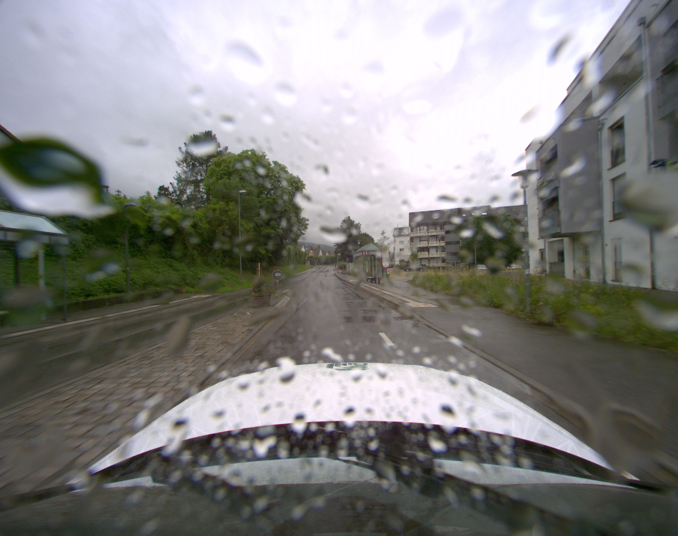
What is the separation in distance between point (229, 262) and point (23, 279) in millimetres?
16592

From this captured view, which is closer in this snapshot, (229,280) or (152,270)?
(152,270)

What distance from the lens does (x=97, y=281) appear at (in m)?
10.9

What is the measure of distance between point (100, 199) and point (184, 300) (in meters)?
6.60

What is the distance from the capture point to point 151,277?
535 inches

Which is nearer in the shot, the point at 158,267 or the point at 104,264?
the point at 104,264

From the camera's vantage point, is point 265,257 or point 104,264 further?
point 265,257

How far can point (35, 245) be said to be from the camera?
770 cm

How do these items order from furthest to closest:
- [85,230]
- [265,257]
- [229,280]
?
[265,257], [229,280], [85,230]

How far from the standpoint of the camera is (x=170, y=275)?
14988 millimetres

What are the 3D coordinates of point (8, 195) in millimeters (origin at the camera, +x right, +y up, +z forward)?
(-12012, 2511, 9095)

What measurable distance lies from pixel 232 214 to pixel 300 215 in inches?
590

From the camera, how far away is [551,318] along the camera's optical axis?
6728 mm

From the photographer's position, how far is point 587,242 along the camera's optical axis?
17176mm

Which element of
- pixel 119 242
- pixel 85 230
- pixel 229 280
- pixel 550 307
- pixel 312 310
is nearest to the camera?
pixel 550 307

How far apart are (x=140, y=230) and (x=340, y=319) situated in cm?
1434

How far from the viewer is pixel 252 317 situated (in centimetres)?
776

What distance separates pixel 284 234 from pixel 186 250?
1791cm

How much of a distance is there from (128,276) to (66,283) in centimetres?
228

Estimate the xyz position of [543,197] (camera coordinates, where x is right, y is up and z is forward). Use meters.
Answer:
(15.05, 5.13, 19.09)

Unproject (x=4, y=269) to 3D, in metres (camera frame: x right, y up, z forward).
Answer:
(-11.39, -0.11, 8.53)

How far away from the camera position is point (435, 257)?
63.6 metres

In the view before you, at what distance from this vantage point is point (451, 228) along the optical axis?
62.6m
